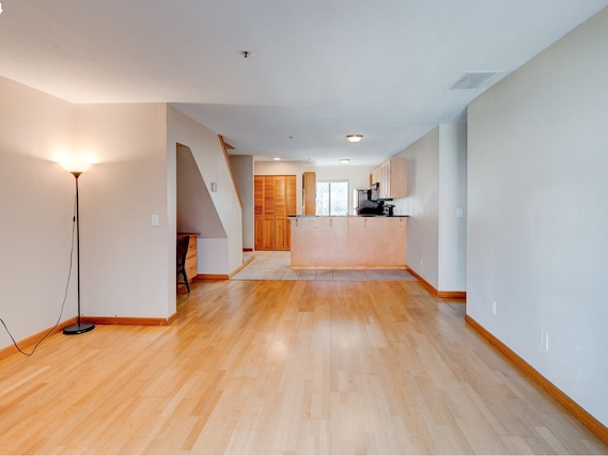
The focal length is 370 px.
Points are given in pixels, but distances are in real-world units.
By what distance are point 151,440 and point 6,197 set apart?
8.51 feet

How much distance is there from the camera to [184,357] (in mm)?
3249

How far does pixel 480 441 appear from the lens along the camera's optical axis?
206 centimetres

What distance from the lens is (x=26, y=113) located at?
11.2 feet

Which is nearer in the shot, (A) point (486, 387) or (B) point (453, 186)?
(A) point (486, 387)

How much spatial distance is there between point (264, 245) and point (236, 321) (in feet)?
19.7

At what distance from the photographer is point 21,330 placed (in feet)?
11.2

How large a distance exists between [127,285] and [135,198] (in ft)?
3.29

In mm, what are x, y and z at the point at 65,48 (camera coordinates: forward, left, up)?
(2620, 1719, 1294)

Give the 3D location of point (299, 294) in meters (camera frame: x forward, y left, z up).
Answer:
(5.55, 0.07, -1.00)

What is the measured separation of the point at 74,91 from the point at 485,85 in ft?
13.1

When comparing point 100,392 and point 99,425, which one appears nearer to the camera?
point 99,425

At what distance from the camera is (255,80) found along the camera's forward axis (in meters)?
3.33

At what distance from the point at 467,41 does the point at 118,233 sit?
3838 millimetres

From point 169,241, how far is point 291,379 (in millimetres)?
2223

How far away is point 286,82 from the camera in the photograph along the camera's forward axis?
339 centimetres

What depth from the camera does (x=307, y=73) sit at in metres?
3.16

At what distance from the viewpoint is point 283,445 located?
2016 mm

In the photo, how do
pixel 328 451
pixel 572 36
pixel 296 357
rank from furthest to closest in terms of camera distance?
pixel 296 357, pixel 572 36, pixel 328 451

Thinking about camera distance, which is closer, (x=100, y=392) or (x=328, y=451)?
(x=328, y=451)

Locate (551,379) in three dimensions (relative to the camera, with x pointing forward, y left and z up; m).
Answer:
(2.63, -1.74, -1.07)

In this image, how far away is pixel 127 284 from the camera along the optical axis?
13.6 feet

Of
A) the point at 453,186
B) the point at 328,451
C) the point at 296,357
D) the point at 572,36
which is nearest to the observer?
the point at 328,451
